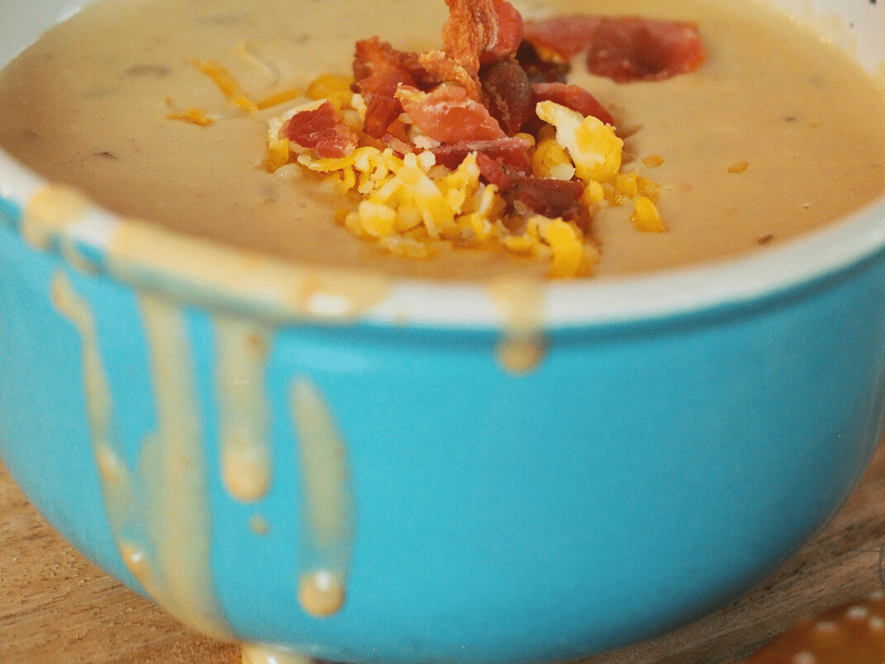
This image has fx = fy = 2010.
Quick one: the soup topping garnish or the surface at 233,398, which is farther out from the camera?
The soup topping garnish.
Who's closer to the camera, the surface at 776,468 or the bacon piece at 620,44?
The surface at 776,468.
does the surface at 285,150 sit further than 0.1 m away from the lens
Yes.
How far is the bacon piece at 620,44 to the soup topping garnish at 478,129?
0.038 m.
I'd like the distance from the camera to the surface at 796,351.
0.177 m.
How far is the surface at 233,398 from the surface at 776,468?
0.050 m.
